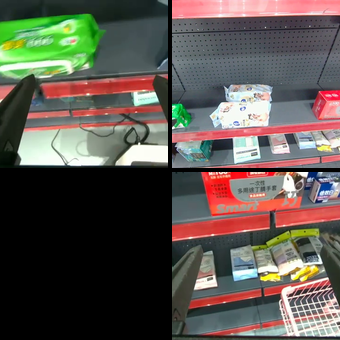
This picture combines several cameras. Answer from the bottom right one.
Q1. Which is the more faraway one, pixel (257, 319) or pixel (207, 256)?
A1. Pixel (257, 319)

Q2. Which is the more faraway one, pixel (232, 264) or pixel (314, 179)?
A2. Pixel (232, 264)

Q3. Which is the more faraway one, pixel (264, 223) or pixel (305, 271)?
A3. Pixel (305, 271)

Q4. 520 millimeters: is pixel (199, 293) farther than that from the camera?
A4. Yes

